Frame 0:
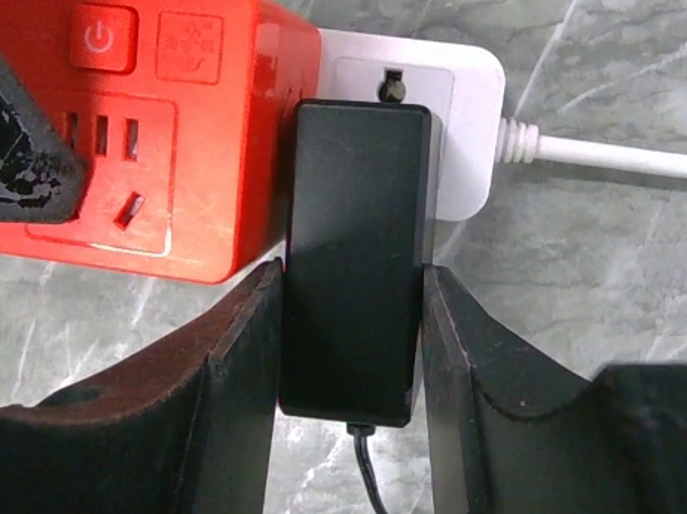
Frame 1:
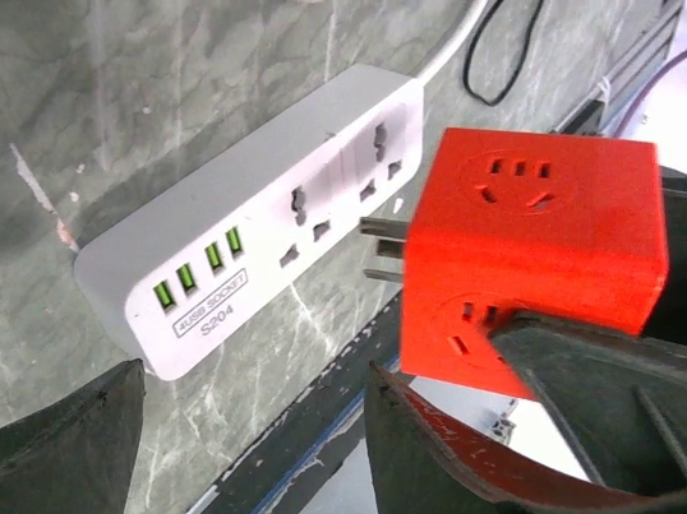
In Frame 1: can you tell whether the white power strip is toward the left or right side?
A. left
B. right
A
